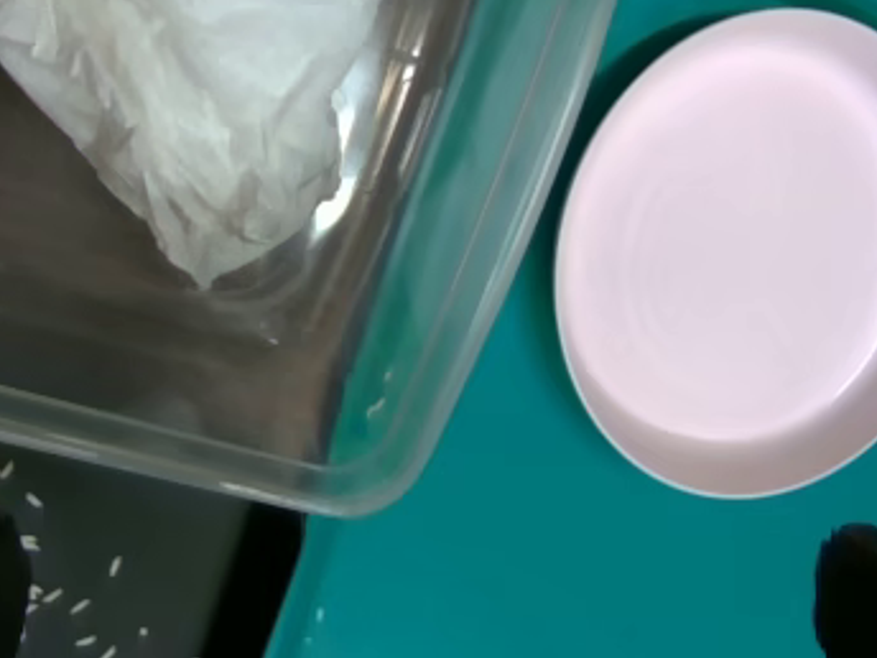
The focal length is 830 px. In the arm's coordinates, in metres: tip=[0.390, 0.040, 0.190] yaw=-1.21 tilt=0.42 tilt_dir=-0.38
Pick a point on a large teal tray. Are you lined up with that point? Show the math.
Large teal tray: at (557, 592)
Spot straight below the gripper: (259, 278)
Gap right in the picture ≈ 0.116 m
Gap up in the picture ≈ -0.135 m
Picture right, in the arm's axes = (cos(yaw), sin(yaw)) = (cos(-1.21), sin(-1.21)) = (0.353, -0.936)
Picture up, in the arm's axes = (-sin(yaw), cos(yaw)) = (0.936, 0.353)
Move = gap right × picture right + gap up × picture up = 0.116 × (0.353, -0.936) + (-0.135) × (0.936, 0.353) = (-0.085, -0.156) m
Target = tip + move = (0.390, 0.040) + (-0.085, -0.156) = (0.305, -0.116) m
Distance to move = √((-0.085)² + (-0.156)²) = 0.178 m
Lined up (within 0.02 m)? 0.178 ≥ 0.02, so no
